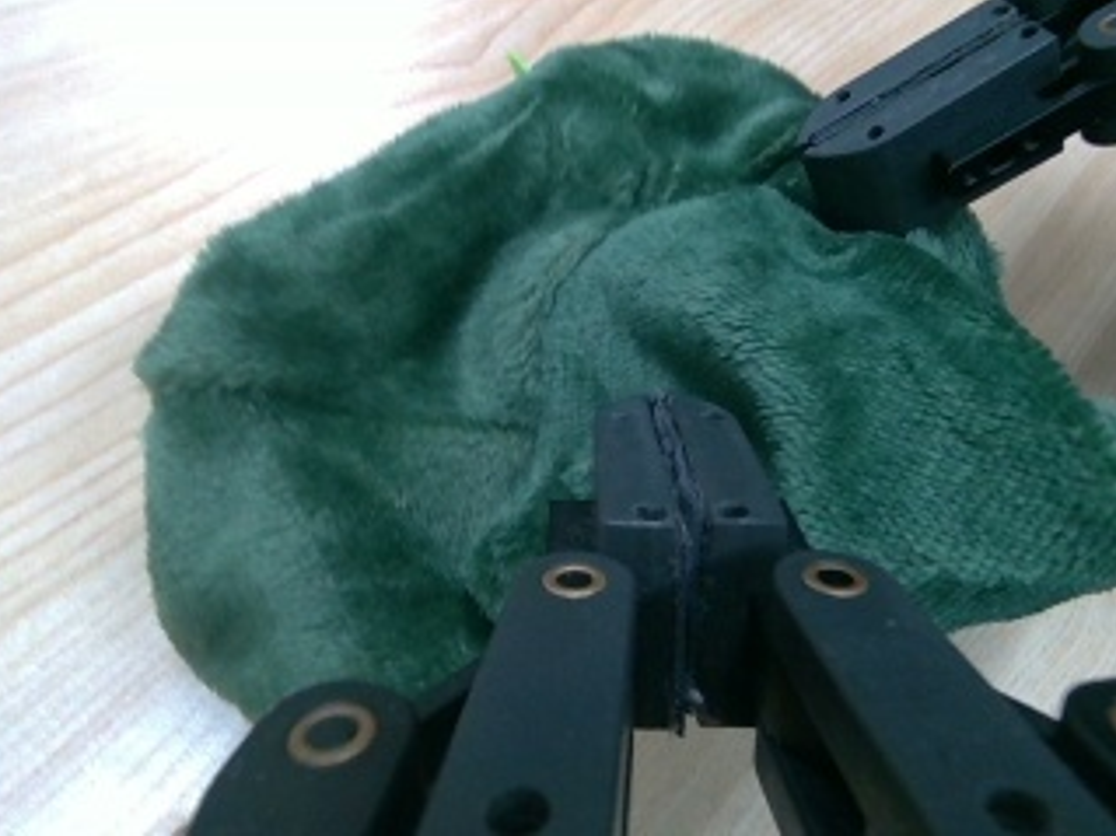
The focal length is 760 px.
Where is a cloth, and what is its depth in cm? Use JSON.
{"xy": [568, 257], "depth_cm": 13.5}
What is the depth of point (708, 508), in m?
0.079
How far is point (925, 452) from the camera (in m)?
0.096
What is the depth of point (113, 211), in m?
0.186
